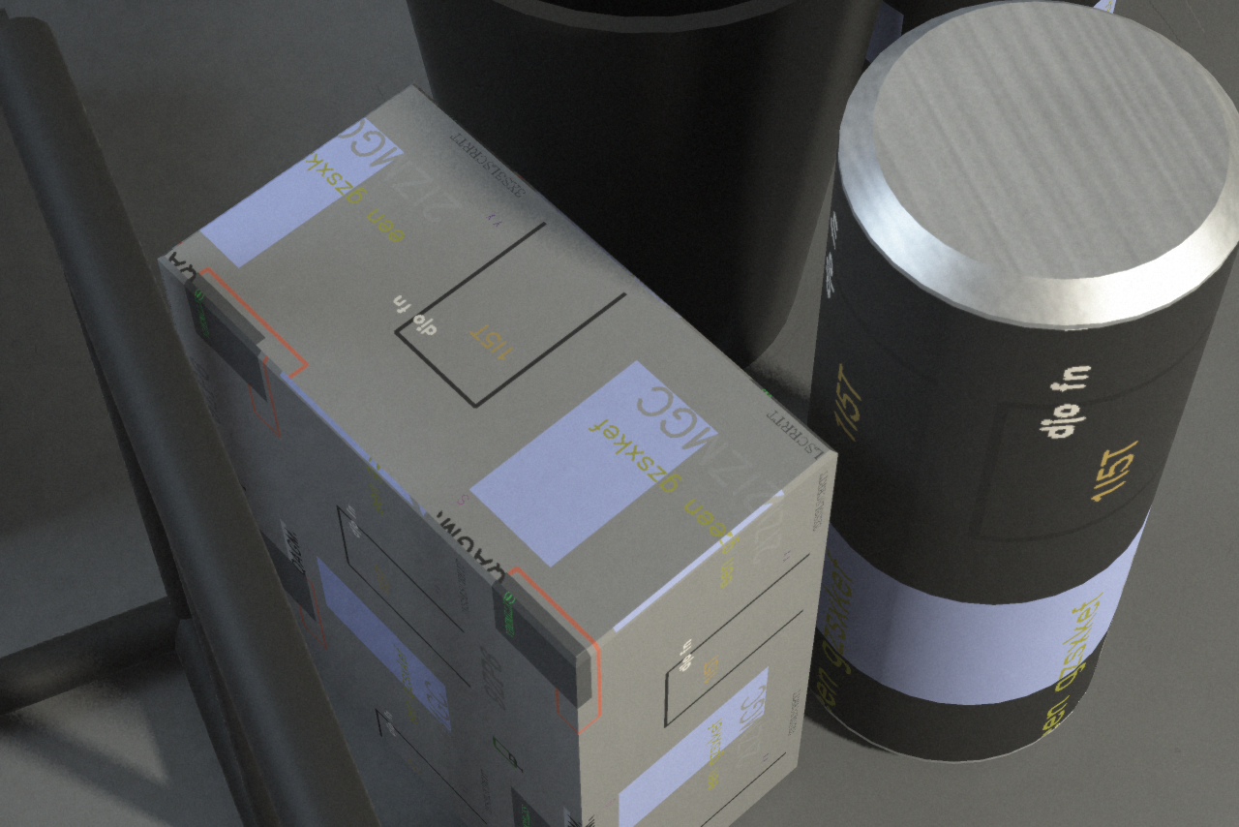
A straight line from point column 1059, row 523 to the can @ column 1006, row 359 would be 4 cm long.
The actual distance between the box @ column 508, row 484 and point column 810, row 444 is close to 4 cm.
The actual distance between point column 777, row 666 and point column 1138, row 557 is close to 9 cm.
